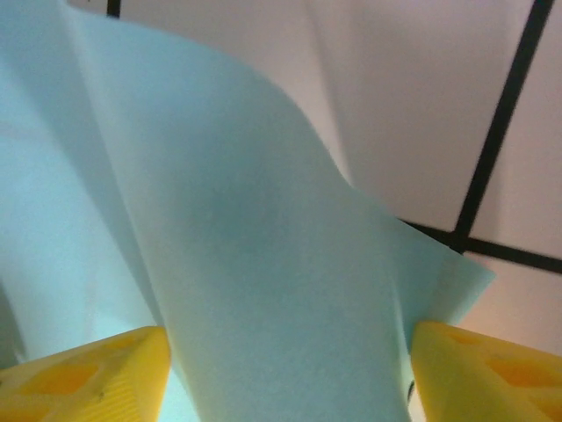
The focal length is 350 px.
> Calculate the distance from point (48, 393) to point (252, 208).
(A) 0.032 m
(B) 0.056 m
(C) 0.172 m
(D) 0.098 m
(B) 0.056 m
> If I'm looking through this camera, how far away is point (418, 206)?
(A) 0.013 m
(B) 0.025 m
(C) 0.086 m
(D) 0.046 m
(C) 0.086 m
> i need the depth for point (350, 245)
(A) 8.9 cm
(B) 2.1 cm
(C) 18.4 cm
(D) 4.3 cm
(A) 8.9 cm
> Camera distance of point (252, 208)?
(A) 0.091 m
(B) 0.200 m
(A) 0.091 m
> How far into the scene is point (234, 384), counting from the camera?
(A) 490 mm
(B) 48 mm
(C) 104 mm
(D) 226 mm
(C) 104 mm
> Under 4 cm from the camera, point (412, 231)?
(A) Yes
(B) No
(B) No
